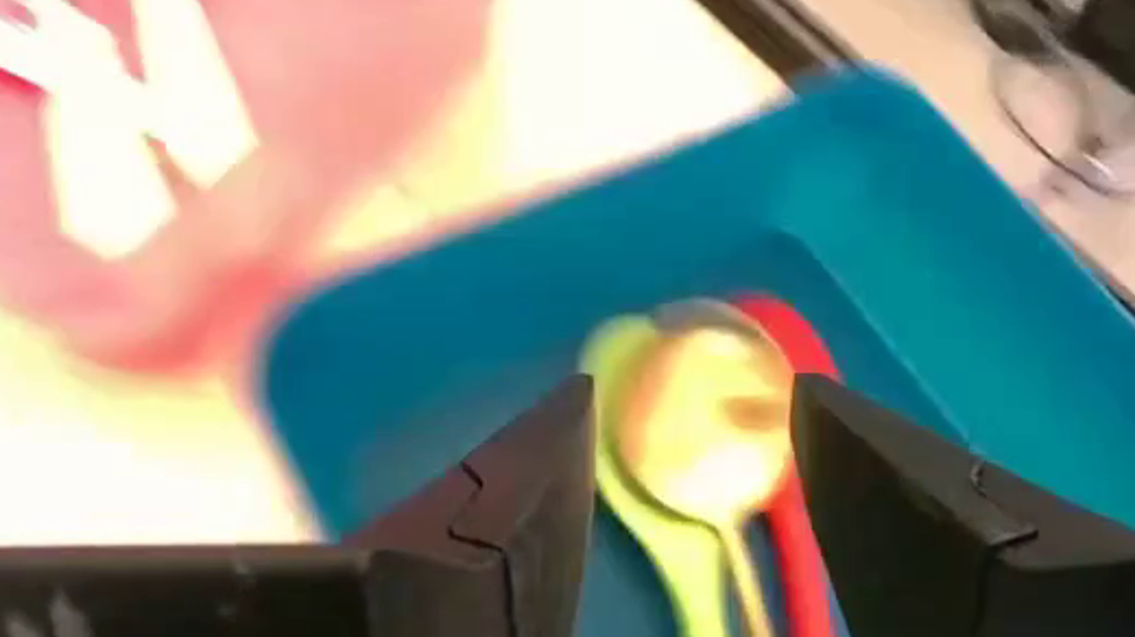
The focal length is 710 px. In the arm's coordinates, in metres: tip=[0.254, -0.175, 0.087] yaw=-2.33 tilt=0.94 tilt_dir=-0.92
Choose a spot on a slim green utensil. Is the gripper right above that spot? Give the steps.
Slim green utensil: pixel (679, 539)
Spot straight below the gripper: (609, 512)
Gap right in the picture ~ 0.018 m
Gap up in the picture ~ -0.005 m
Picture right, in the arm's axes = (cos(yaw), sin(yaw)) = (cos(-2.33), sin(-2.33)) = (-0.688, -0.725)
Picture up, in the arm's axes = (-sin(yaw), cos(yaw)) = (0.725, -0.688)
Move = gap right * picture right + gap up * picture up = 0.018 * (-0.688, -0.725) + (-0.005) * (0.725, -0.688) = (-0.016, -0.010) m
Target = tip + move = (0.254, -0.175) + (-0.016, -0.010) = (0.238, -0.185) m
Distance to move = sqrt((-0.016)**2 + (-0.010)**2) = 0.019 m
Lined up (within 0.02 m)? 0.019 < 0.02, so yes
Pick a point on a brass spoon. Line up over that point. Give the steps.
Brass spoon: pixel (699, 437)
Spot straight below the gripper: (609, 512)
Gap right in the picture ~ 0.021 m
Gap up in the picture ~ 0.017 m
Picture right, in the arm's axes = (cos(yaw), sin(yaw)) = (cos(-2.33), sin(-2.33)) = (-0.688, -0.725)
Picture up, in the arm's axes = (-sin(yaw), cos(yaw)) = (0.725, -0.688)
Move = gap right * picture right + gap up * picture up = 0.021 * (-0.688, -0.725) + 0.017 * (0.725, -0.688) = (-0.002, -0.027) m
Target = tip + move = (0.254, -0.175) + (-0.002, -0.027) = (0.252, -0.202) m
Distance to move = sqrt((-0.002)**2 + (-0.027)**2) = 0.027 m
Lined up before moving (within 0.02 m)? 0.027 >= 0.02, so no
